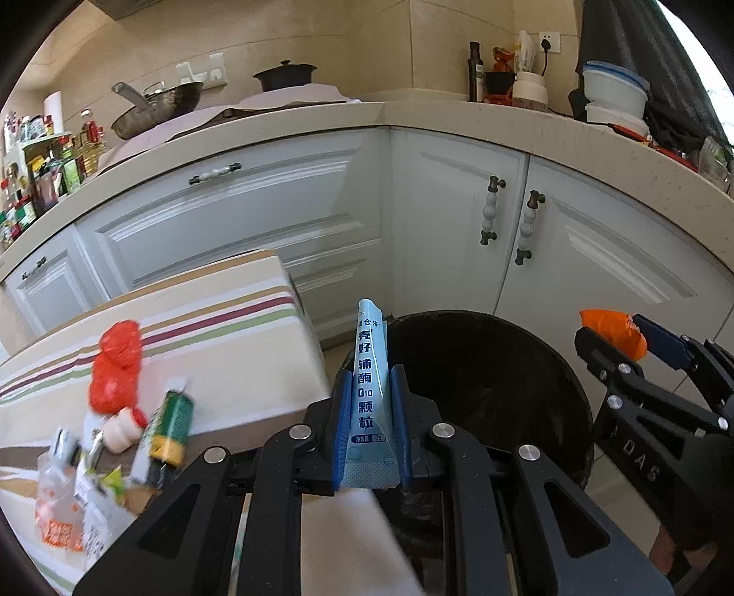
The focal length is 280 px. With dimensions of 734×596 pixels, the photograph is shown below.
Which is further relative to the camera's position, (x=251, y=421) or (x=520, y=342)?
(x=520, y=342)

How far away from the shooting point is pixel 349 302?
87.3cm

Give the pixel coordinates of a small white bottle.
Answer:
[120, 427]

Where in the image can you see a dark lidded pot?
(284, 75)

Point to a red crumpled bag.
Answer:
(115,366)

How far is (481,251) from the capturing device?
47.5 centimetres

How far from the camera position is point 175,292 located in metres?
0.281

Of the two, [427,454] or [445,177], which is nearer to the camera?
[427,454]

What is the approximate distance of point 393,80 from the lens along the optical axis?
0.638 meters

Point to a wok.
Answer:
(155, 107)

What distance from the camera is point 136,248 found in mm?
475

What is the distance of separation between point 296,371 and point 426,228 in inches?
20.06

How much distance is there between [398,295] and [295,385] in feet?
2.292

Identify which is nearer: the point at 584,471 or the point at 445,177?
the point at 584,471

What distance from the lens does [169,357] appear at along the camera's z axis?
202 mm

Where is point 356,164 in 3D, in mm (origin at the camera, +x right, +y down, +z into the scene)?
(-34, -345, 612)

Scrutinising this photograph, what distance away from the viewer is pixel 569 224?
0.293 metres

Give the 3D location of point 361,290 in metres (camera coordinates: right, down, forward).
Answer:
(-0.030, -0.053, 0.862)

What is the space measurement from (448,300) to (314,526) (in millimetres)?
569

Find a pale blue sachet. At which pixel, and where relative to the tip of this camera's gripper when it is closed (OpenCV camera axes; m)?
[371, 366], offset (0.001, -0.010, -0.014)

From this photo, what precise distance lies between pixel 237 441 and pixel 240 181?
553mm

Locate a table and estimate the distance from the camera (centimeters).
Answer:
[228,338], 22.0 centimeters

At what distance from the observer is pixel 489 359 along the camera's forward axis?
13.31 inches
